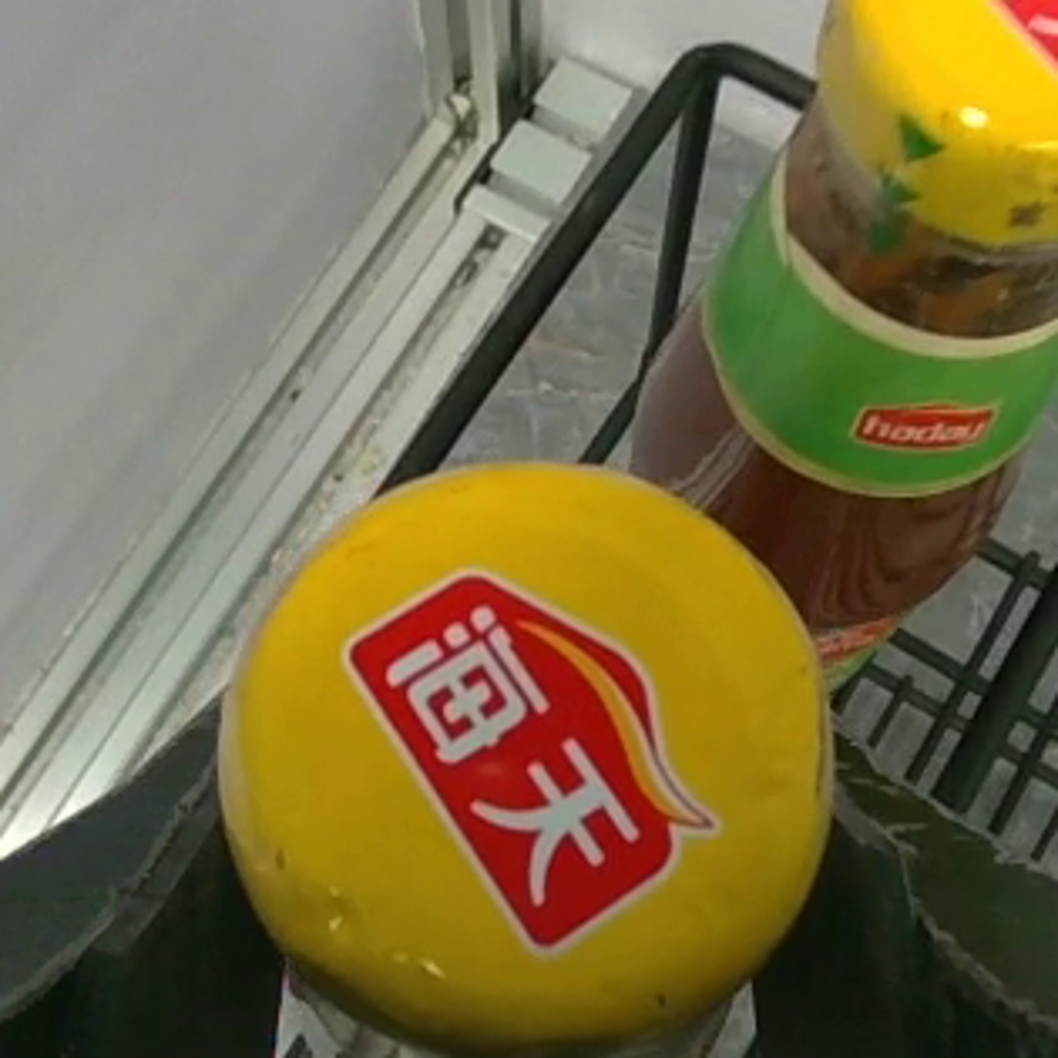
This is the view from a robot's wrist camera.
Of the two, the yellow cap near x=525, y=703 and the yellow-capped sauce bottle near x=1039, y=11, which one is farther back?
The yellow-capped sauce bottle.

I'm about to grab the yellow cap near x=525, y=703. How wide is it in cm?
4 cm.

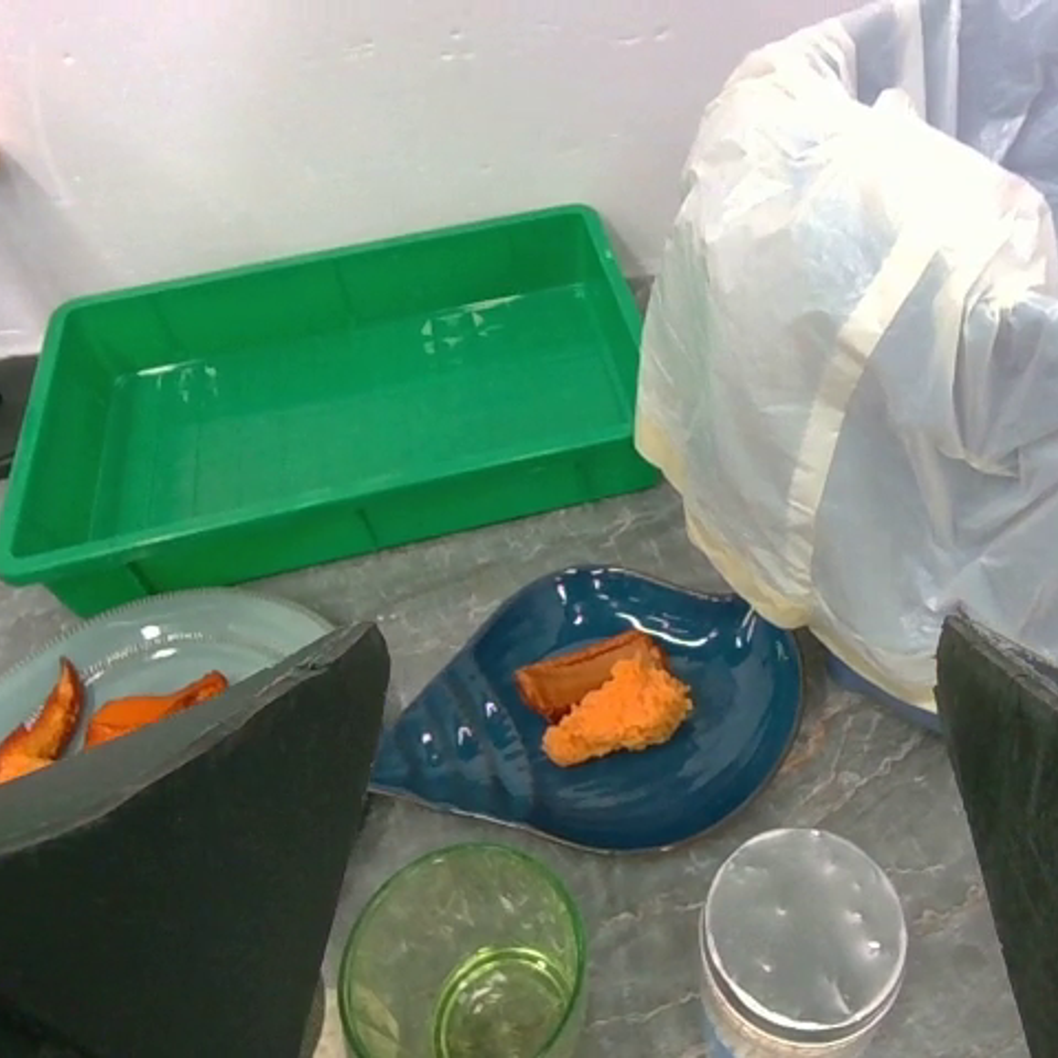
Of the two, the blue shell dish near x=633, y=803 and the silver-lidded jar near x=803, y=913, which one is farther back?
The blue shell dish.

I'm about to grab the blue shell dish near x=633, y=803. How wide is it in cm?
17 cm.

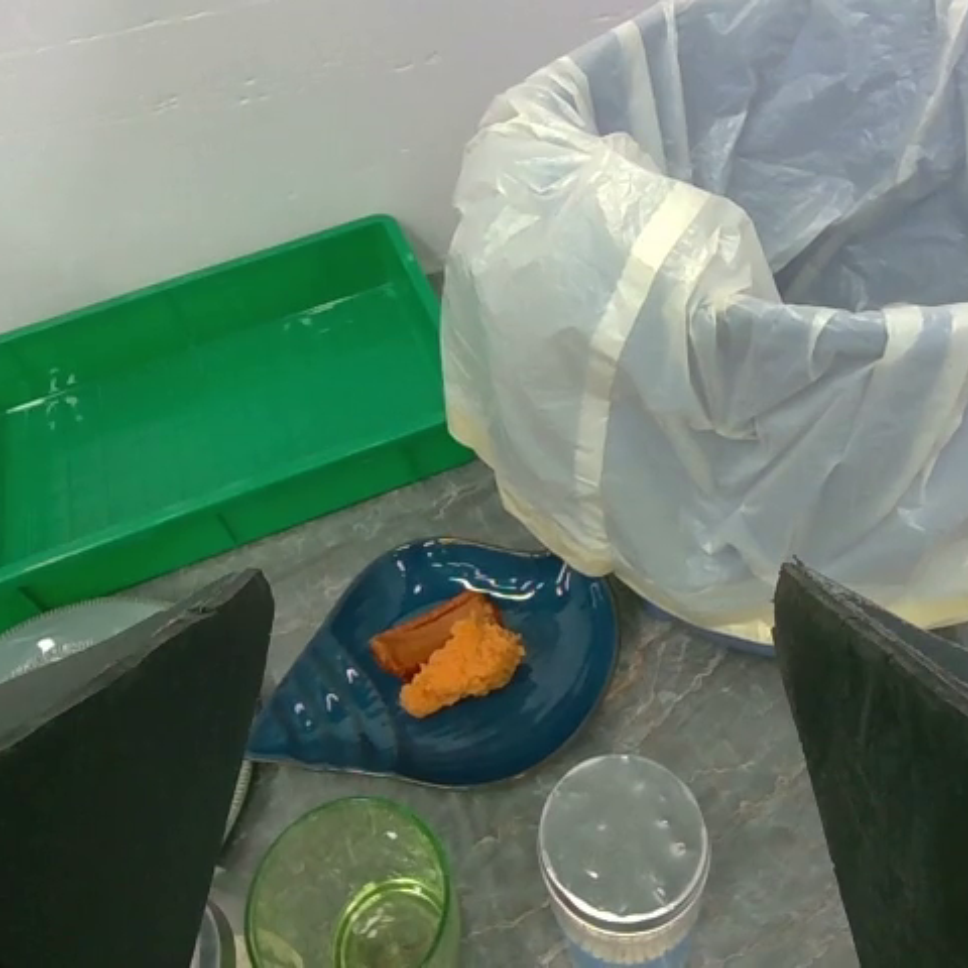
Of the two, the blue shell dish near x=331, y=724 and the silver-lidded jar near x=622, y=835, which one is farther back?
The blue shell dish.

